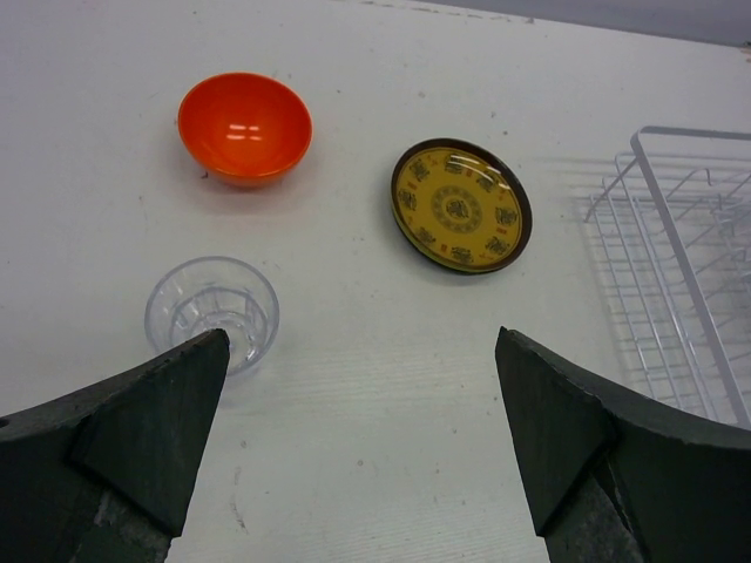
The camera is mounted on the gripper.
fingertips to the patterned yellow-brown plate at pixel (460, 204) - 34.5cm.
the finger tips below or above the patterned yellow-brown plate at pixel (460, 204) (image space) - Below.
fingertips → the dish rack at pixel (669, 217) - 36.3cm.
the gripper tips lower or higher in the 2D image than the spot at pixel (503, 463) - Higher.
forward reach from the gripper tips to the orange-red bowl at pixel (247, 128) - 31.4cm.
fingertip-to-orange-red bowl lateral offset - Left by 11.7cm.
